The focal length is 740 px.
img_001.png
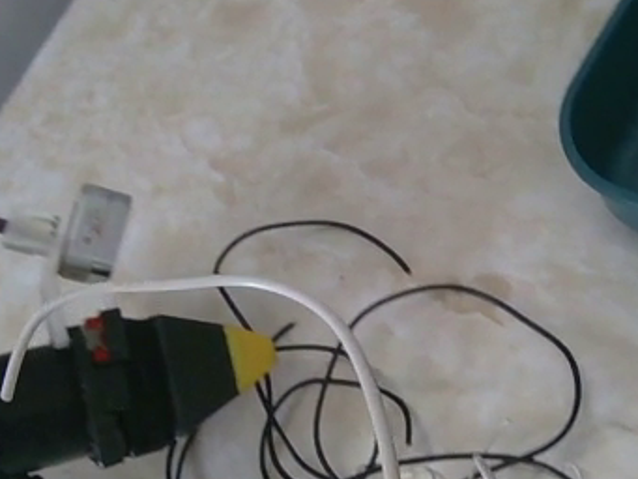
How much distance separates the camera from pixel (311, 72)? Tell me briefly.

Maybe 539 mm.

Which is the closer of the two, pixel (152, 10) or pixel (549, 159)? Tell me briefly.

It looks like pixel (549, 159) is nearer.

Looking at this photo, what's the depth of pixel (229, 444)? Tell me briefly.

I'd say 432 mm.

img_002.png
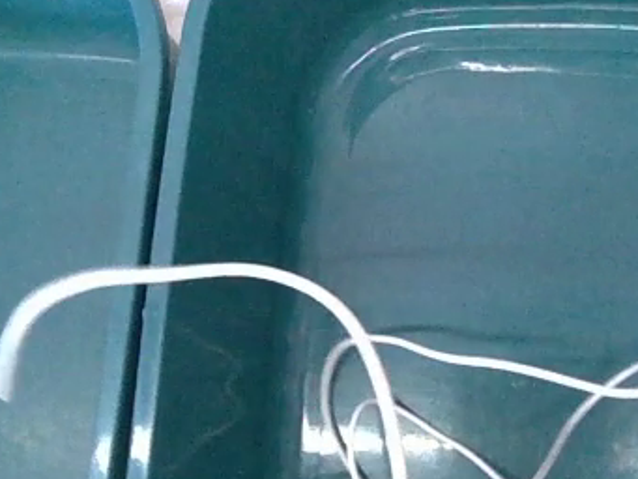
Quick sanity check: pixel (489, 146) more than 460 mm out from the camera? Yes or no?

no

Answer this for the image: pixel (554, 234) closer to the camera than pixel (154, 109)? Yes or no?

no

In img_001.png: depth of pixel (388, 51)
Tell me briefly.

Looks like 512 mm.

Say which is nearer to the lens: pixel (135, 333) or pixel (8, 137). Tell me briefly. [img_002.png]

Pixel (135, 333) is closest.

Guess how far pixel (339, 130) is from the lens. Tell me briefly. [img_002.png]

225 mm.

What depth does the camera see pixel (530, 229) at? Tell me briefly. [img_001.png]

It's roughly 401 mm from the lens.

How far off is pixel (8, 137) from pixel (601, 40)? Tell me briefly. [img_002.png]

192 mm or so.

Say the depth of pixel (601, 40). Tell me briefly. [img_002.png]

About 207 mm from the camera.

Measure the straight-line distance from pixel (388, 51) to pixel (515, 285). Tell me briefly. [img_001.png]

Roughly 204 mm.

